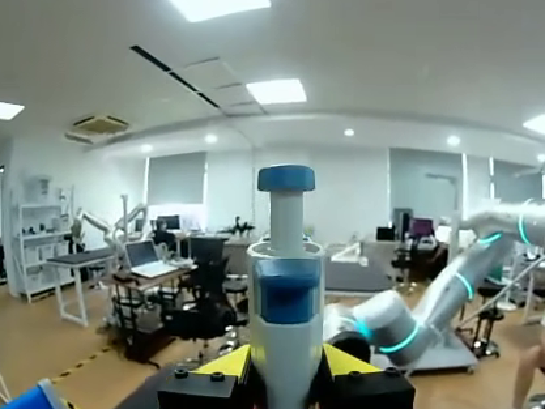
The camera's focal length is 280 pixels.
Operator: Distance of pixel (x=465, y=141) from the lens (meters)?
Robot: Approximately 3.809 meters.
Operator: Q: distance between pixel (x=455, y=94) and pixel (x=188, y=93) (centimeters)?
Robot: Approximately 303.3 centimeters.
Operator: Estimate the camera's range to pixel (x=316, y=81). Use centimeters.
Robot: Approximately 276.9 centimeters.
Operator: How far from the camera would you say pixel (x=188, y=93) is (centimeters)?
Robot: Approximately 301.2 centimeters.
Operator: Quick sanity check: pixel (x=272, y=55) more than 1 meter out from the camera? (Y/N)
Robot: Y.
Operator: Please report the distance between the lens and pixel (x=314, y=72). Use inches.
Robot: Approximately 100.3 inches.
